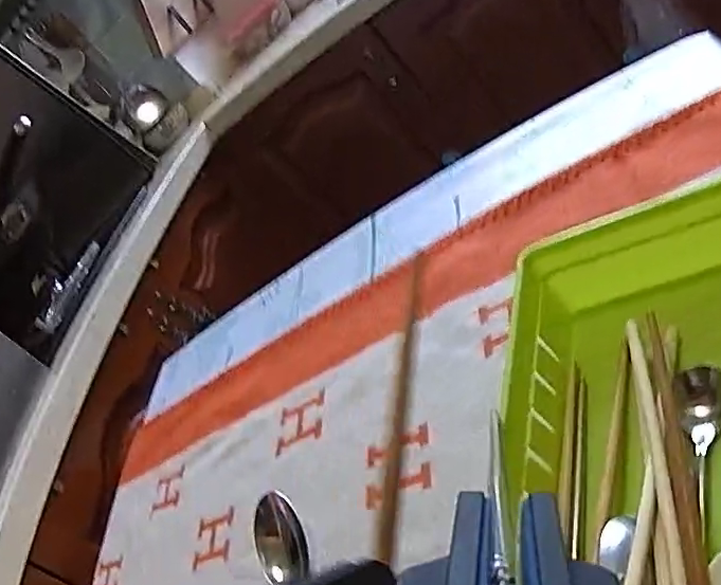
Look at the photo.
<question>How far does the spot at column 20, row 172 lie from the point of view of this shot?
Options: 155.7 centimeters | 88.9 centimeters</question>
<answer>88.9 centimeters</answer>
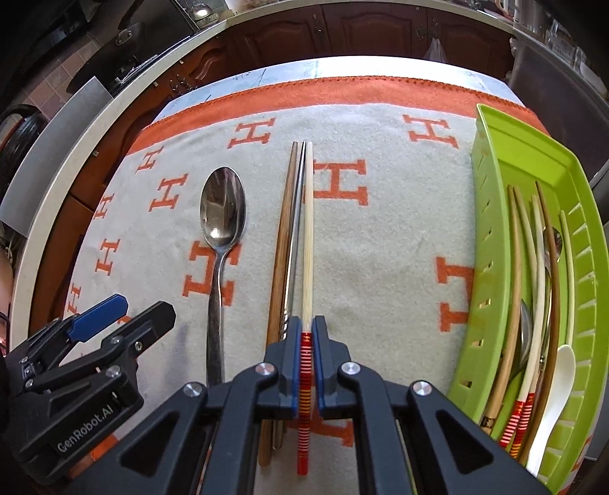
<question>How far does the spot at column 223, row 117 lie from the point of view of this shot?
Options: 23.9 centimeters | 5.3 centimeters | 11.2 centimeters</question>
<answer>23.9 centimeters</answer>
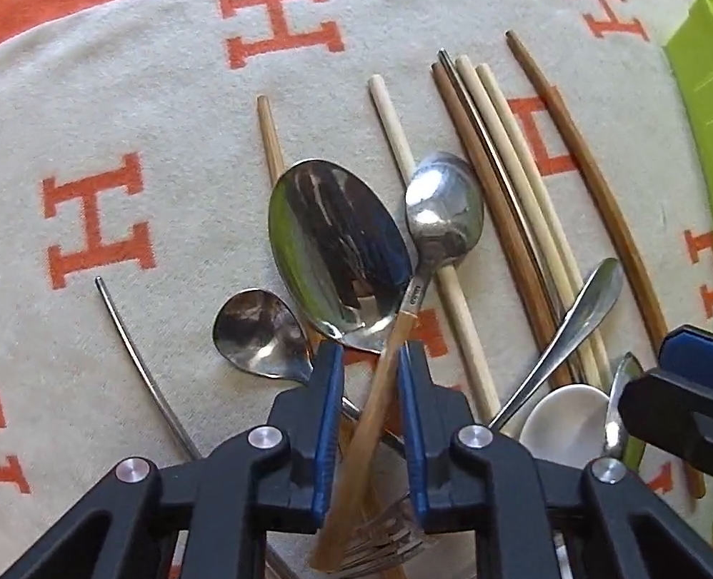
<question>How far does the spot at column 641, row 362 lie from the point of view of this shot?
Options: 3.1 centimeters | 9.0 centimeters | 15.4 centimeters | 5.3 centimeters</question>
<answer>15.4 centimeters</answer>
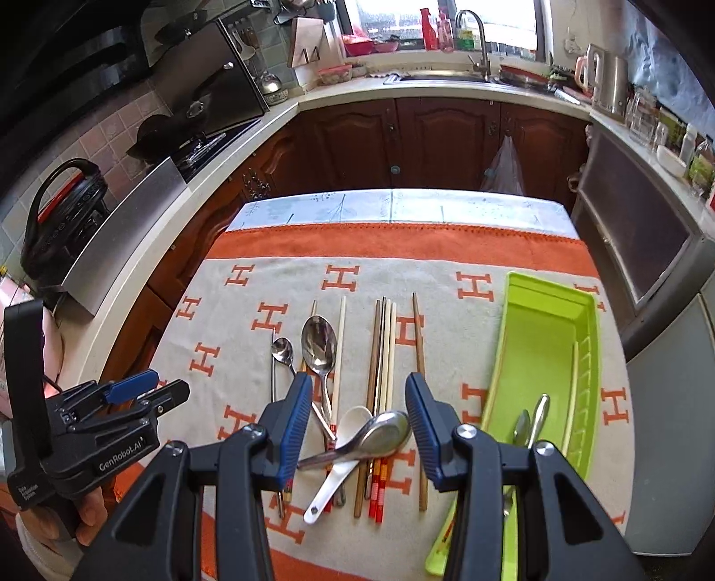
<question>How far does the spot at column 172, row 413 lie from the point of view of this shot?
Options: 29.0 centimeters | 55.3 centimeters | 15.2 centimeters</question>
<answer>29.0 centimeters</answer>
